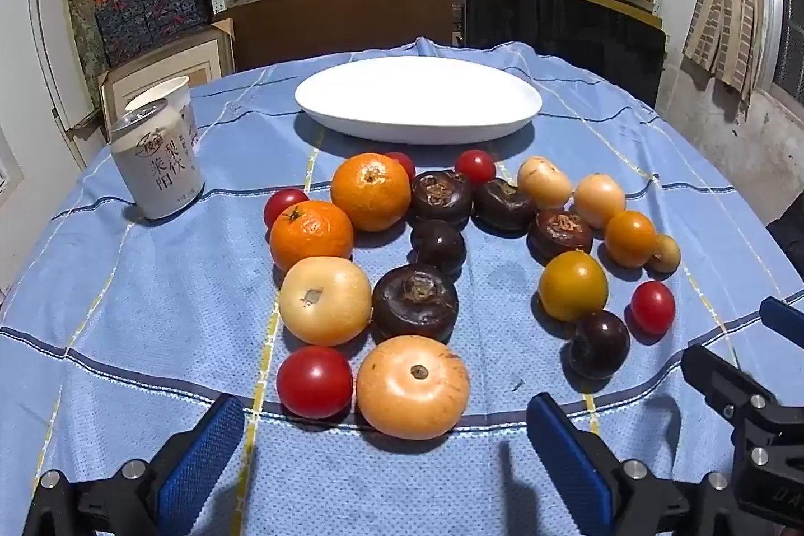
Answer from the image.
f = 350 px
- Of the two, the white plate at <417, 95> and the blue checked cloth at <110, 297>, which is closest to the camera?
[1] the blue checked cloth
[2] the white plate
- [1] the blue checked cloth
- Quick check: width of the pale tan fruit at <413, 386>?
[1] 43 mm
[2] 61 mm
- [1] 43 mm
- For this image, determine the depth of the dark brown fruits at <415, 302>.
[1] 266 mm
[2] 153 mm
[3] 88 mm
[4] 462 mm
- [2] 153 mm
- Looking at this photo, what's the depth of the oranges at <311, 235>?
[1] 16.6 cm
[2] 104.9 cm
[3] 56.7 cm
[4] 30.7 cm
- [1] 16.6 cm
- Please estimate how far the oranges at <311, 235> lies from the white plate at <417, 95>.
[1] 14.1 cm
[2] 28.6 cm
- [2] 28.6 cm
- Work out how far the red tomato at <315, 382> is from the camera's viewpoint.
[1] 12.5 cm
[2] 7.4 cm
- [1] 12.5 cm
